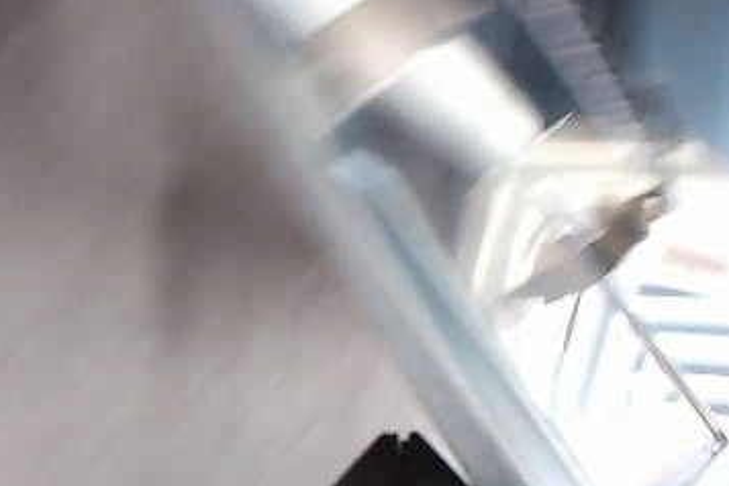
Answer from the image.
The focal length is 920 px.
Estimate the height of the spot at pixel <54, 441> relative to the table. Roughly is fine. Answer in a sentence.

Its height is 0 cm.

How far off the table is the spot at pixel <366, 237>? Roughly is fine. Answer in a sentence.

Its height is 9 cm.

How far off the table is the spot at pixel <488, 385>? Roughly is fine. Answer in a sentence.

It's 11 cm up.

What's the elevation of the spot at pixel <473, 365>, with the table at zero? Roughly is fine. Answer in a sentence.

It's 11 cm up.

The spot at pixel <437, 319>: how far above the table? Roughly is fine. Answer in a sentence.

Its height is 10 cm.

